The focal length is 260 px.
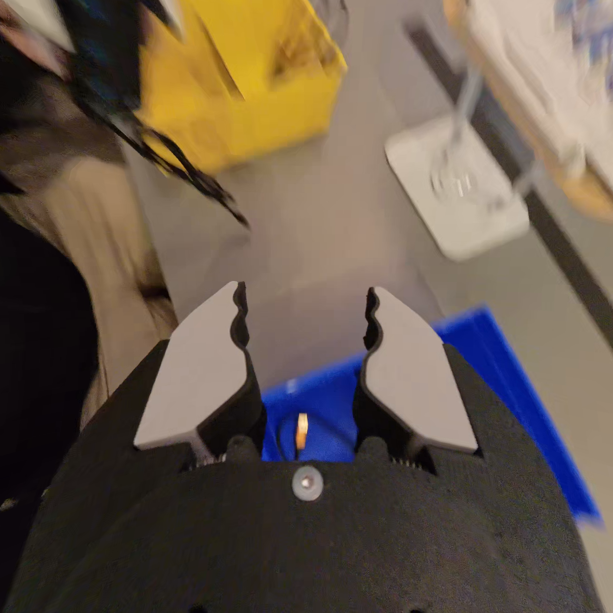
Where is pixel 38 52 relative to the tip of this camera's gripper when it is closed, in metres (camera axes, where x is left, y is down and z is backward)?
(0.201, -0.180, -0.049)

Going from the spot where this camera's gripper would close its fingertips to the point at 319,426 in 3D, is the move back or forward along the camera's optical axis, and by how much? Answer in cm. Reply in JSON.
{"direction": "forward", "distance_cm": 19.4}

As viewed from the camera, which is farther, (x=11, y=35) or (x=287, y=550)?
(x=11, y=35)

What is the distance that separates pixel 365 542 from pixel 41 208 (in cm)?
56.7

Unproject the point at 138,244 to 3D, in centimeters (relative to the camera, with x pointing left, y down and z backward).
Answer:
(27.9, -10.3, -42.7)

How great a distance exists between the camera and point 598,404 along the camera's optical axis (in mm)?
359

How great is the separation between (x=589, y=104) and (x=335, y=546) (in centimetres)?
39.0

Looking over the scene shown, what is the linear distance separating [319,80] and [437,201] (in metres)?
0.251

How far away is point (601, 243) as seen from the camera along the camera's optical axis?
1.374 feet

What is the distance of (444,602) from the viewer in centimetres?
3.7

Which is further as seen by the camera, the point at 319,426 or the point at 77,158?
the point at 77,158

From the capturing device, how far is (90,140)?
1.234 m

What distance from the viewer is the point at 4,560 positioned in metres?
0.219

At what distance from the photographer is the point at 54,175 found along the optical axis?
0.407 metres

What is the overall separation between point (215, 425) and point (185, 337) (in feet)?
0.121

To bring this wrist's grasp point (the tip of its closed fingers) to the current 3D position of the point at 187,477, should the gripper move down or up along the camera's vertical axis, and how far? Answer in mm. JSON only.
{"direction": "down", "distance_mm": 43}

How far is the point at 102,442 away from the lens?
5.9cm

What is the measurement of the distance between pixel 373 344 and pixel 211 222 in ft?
1.234

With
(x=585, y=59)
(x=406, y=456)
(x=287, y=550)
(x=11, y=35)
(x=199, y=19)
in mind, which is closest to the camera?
(x=287, y=550)

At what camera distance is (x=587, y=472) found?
0.337 metres

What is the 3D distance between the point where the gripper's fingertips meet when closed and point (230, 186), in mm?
354

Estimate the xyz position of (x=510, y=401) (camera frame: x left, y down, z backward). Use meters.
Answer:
(-0.225, 0.105, -0.283)

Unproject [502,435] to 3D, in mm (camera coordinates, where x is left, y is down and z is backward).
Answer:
(-47, 31, -62)

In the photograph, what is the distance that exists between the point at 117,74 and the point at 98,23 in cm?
2.7

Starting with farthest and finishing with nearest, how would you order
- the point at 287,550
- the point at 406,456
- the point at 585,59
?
1. the point at 585,59
2. the point at 406,456
3. the point at 287,550

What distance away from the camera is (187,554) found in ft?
0.133

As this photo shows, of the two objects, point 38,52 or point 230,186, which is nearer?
point 38,52
